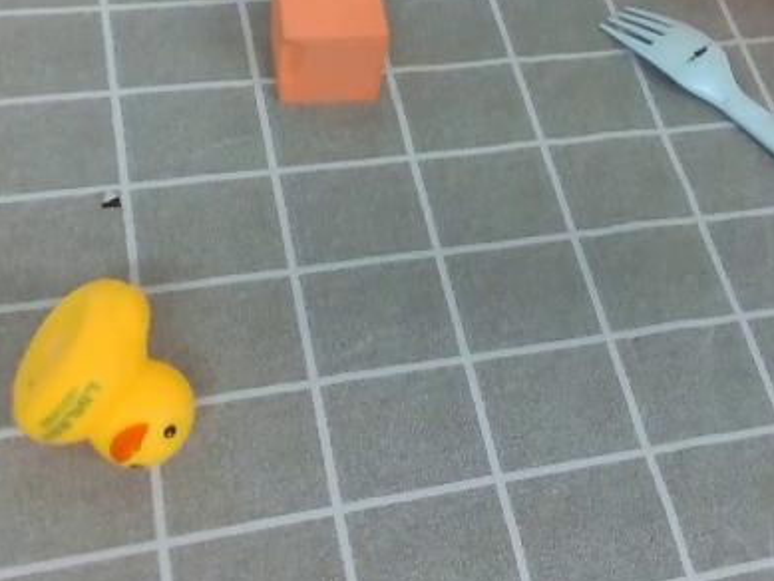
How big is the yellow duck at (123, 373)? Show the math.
Physical span ≈ 4.7 cm
Edge pixels: (28, 346), (191, 393)
Apparent span = √((191 - 28)² + (393 - 346)²) = 170 px
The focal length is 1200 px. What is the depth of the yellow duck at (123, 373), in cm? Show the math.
Distance = focal length · physical span / apparent span = 1200 · 4.7 / 170 = 33.2 cm
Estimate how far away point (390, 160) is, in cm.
42.8
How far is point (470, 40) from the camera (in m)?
0.47
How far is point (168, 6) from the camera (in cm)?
45.2
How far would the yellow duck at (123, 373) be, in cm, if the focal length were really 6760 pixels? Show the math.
Distance = focal length · physical span / apparent span = 6760 · 4.7 / 170 = 186.9 cm
